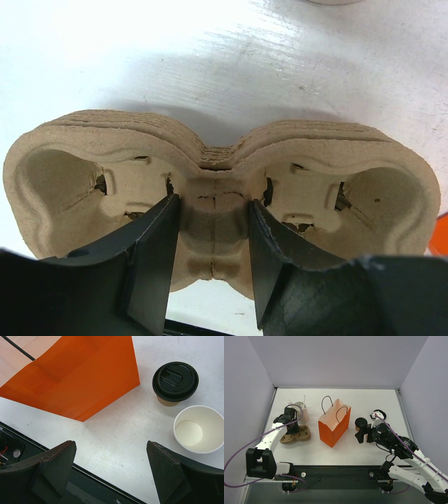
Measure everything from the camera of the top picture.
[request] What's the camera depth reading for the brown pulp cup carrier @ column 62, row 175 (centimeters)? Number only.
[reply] 15.6
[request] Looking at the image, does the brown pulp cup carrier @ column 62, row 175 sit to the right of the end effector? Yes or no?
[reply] no
